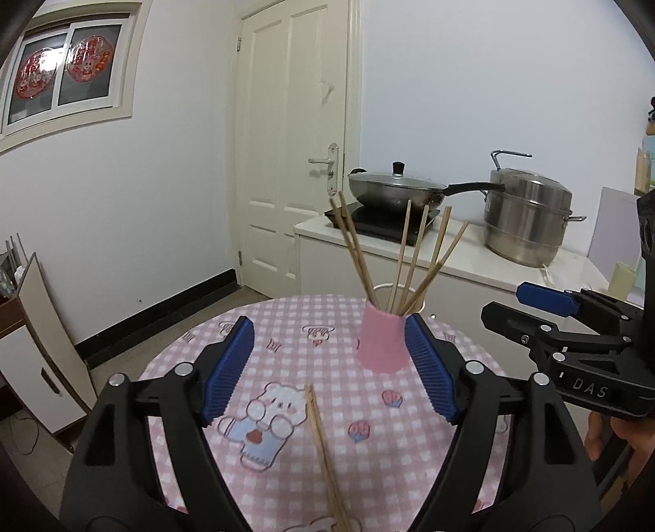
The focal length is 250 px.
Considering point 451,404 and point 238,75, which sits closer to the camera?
point 451,404

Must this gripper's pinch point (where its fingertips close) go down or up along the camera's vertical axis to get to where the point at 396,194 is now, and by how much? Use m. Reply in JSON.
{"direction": "up", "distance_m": 0.189}

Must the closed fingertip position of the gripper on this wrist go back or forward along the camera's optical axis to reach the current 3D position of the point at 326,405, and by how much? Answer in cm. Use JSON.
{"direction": "forward", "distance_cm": 14.8}

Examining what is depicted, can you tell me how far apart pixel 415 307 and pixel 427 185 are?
517 mm

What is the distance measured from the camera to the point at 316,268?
0.72 metres

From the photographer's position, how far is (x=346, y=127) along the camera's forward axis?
103.4cm

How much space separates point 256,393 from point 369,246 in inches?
16.90

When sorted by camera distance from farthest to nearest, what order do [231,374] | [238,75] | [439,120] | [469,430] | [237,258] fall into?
[237,258] > [238,75] > [439,120] > [231,374] > [469,430]

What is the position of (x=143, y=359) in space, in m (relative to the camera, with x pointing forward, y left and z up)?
(1.055, 1.057, -0.609)

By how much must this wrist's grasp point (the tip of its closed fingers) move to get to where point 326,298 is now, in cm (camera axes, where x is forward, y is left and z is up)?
(38.0, 0.8, -6.0)

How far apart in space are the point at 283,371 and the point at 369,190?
1.740 ft

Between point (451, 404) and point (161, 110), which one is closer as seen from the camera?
point (451, 404)

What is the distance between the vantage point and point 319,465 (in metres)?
0.20

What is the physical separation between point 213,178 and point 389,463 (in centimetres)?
173.4

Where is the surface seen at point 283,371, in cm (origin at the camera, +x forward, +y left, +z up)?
(32.8, 6.6, -17.0)

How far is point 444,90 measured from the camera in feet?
2.49

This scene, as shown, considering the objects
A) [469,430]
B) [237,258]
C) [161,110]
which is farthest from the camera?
[237,258]

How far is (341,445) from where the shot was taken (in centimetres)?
22.3

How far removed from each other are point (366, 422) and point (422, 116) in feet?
3.29

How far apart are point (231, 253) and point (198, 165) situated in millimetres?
702

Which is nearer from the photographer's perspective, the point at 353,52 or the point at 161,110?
the point at 353,52

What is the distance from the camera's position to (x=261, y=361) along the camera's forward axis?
1.123ft

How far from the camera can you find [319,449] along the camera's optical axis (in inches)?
8.55

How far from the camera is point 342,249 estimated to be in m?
0.66

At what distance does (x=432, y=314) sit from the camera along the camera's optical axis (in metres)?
0.57

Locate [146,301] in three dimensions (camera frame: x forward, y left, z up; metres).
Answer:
(1.285, 1.168, -0.315)

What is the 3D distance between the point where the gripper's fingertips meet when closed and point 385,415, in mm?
225
